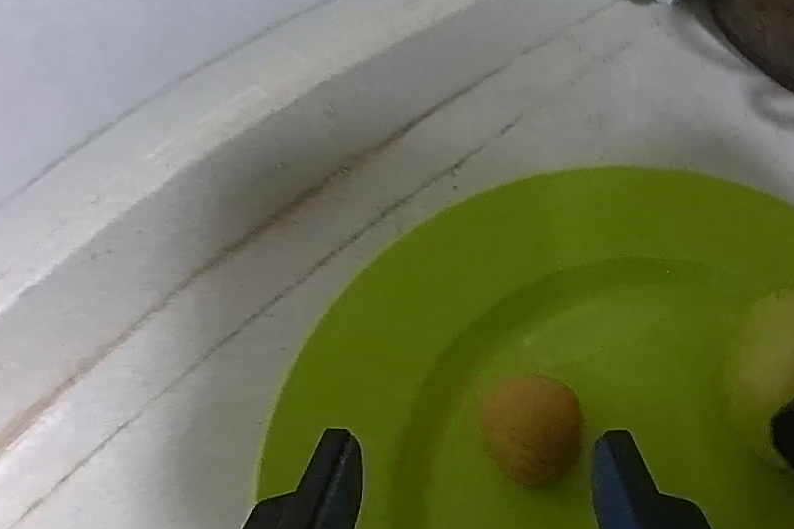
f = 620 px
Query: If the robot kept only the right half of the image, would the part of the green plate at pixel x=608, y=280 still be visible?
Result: yes
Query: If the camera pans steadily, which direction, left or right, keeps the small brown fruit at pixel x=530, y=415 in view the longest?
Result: right
